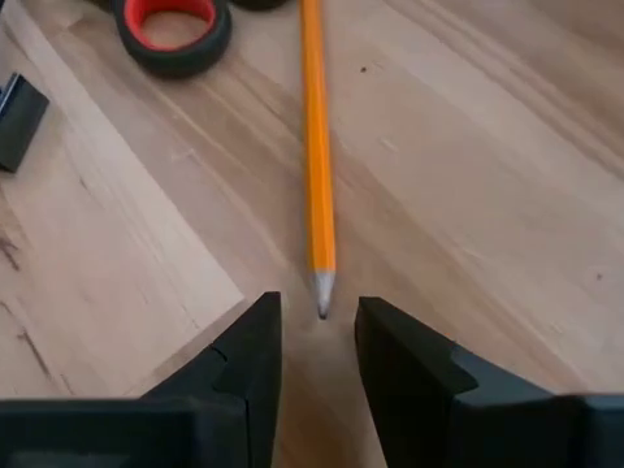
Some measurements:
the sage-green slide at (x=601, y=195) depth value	Not in this picture
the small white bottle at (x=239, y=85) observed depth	Small white bottle not found
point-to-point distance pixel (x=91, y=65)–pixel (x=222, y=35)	5.4 cm
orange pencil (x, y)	(x=313, y=143)
